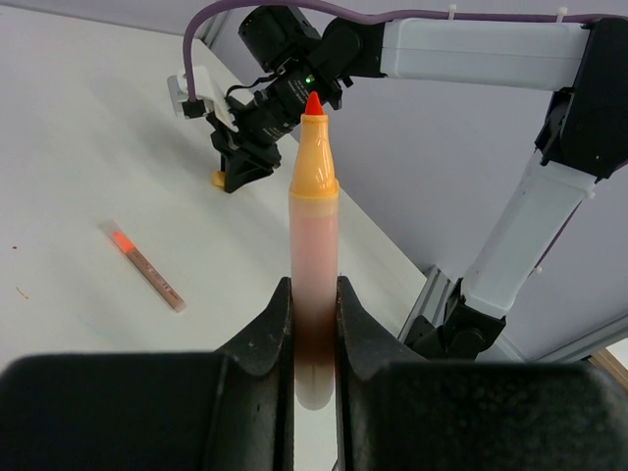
Where along the depth axis is the point at column 22, row 167, counting from the camera? Use centimetres. Round it.

approx. 38 cm

Give me the range from the camera to the point at column 486, row 335. Use centimetres. Round it.

approx. 48 cm

Depth difference? the point at column 413, row 134 vs. the point at column 171, row 339. Use centimetres. Round it.

approx. 41 cm

Give me the range from the camera to the slim plastic orange pen at pixel column 314, row 226. Use centimetres. Round it.

approx. 11 cm

What's the z-distance of the point at column 455, row 122 from the camera? Use centimetres. Round it.

approx. 73 cm

Not the pixel distance, the real one: how far is the slim plastic orange pen at pixel column 314, row 226 from the point at column 455, row 122? Use centimetres. Round it.

approx. 71 cm

Does the point at column 582, row 78 lie beyond 60 cm of the camera?

nope

Tell me the distance from the viewpoint to the point at column 13, row 158. Use centimetres. Round it.

approx. 38 cm

